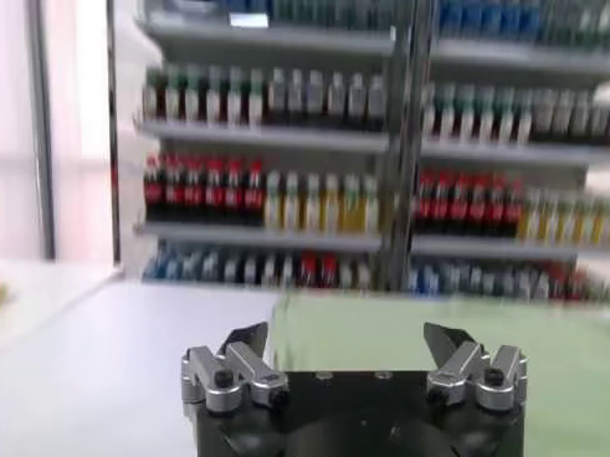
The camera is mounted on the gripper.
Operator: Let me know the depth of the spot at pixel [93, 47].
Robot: 186.2 cm.
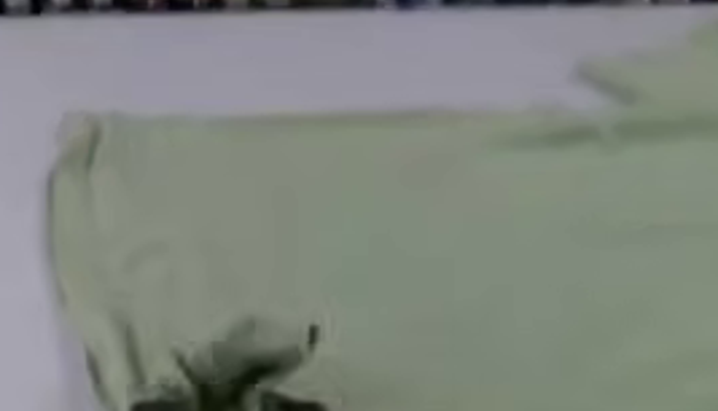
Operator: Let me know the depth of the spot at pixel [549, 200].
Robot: 46.2 cm.
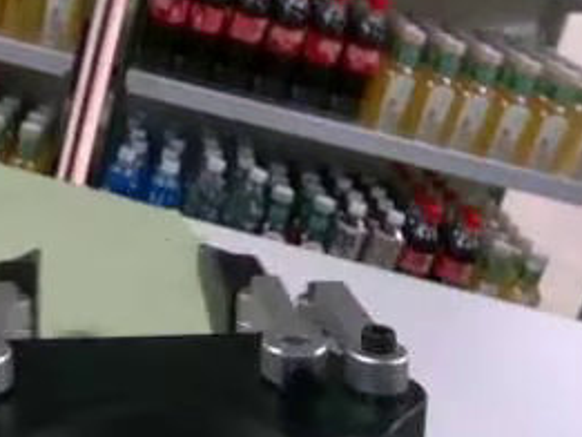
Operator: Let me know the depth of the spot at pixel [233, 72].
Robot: 130.5 cm.
